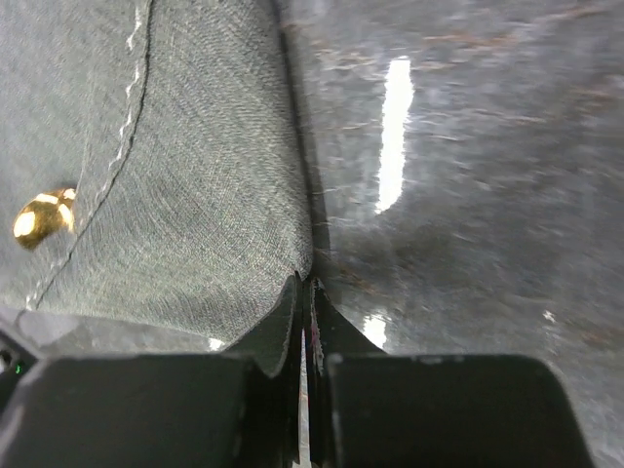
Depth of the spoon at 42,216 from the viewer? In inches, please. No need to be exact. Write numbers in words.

nine inches

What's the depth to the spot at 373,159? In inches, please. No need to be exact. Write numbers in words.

five inches

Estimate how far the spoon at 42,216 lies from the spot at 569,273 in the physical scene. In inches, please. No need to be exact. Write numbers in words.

ten inches

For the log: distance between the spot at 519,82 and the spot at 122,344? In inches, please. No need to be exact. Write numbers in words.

twelve inches

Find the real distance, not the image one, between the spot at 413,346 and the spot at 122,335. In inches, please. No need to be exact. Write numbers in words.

nine inches

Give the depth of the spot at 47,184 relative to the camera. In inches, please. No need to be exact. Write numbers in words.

ten inches

